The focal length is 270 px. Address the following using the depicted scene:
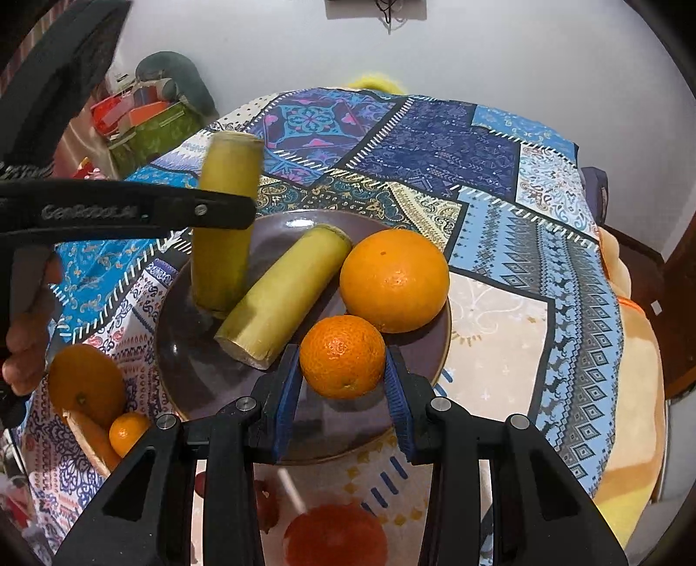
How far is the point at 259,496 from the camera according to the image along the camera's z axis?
0.321 ft

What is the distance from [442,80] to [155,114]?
4.473 feet

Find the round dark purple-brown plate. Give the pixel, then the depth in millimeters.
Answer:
[209,375], 146 millimeters

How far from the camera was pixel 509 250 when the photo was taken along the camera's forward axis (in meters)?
0.204

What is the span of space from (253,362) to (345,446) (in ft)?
0.211

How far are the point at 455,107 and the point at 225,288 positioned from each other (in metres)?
0.457

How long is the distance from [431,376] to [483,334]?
5.5 centimetres

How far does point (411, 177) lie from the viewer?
28.3 cm

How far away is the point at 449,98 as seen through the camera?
862mm

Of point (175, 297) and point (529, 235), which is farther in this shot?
point (529, 235)

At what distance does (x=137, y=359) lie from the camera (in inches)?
6.34

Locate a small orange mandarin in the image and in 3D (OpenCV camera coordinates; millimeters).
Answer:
(344, 357), at (2, 27, 104)

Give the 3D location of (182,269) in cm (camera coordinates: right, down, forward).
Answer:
(-12.3, -1.5, 18.4)

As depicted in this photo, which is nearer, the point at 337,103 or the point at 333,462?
the point at 333,462

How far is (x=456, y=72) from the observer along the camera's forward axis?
756 millimetres

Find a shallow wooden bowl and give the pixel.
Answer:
(87, 449)

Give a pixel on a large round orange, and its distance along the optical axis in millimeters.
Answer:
(394,281), 134 millimeters

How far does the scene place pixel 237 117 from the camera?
0.386 metres

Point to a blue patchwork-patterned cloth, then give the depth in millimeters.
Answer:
[500, 174], 270 millimeters

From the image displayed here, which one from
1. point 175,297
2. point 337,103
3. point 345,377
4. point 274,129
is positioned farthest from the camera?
point 337,103

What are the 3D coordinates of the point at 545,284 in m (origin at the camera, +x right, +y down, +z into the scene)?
(0.168, -0.003, 0.174)

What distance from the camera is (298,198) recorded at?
27.5cm
